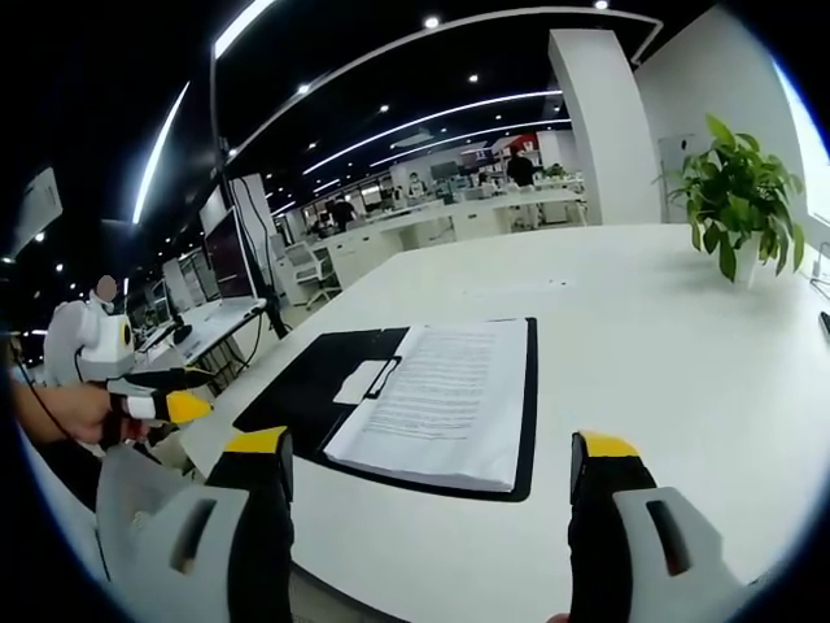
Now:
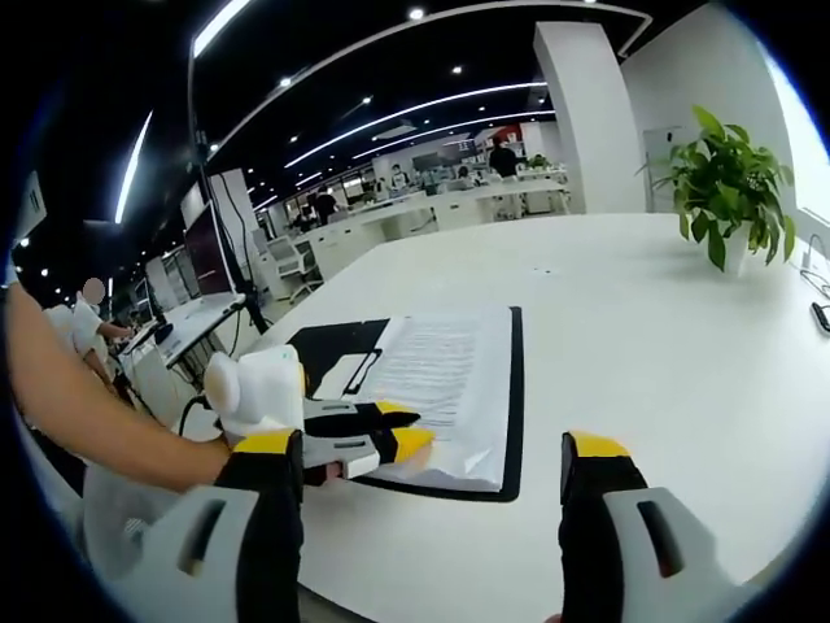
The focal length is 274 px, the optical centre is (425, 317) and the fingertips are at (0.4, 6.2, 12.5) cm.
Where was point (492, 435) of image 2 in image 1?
[506, 437]
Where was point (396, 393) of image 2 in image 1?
[414, 397]
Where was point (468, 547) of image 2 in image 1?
[480, 543]
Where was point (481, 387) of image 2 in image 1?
[497, 392]
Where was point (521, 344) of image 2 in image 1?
[536, 353]
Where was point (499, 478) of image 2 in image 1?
[511, 478]
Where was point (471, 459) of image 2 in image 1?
[486, 460]
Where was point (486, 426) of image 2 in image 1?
[501, 428]
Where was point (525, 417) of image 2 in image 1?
[538, 420]
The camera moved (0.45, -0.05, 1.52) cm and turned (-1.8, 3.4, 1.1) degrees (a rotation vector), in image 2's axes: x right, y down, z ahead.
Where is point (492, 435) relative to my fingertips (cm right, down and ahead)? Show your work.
Same point in image 1: (506, 437)
Lens distortion: too large to triangulate
Depth ≈ 23.2 cm
Right of the camera ≈ 6.1 cm
Down from the camera ≈ 10.9 cm
Offset = (right, down, depth) - fingertips = (6.1, 10.9, 23.2) - (0.4, 6.2, 12.5) = (5.7, 4.7, 10.7) cm
Between the fingers? no
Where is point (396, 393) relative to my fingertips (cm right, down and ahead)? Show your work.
Same point in image 1: (414, 397)
Lens distortion: small
With the camera's turn undone = (414, 397) rotated by (1.8, -3.4, -1.1) degrees = (399, 388)
Disparity in y = 388 - 393 = -5 px, too small to triangulate
Depth ≈ 32.1 cm
Right of the camera ≈ -3.6 cm
Down from the camera ≈ 9.2 cm
Offset = (right, down, depth) - fingertips = (-3.6, 9.2, 32.1) - (0.4, 6.2, 12.5) = (-4.0, 3.0, 19.6) cm
Between the fingers? no
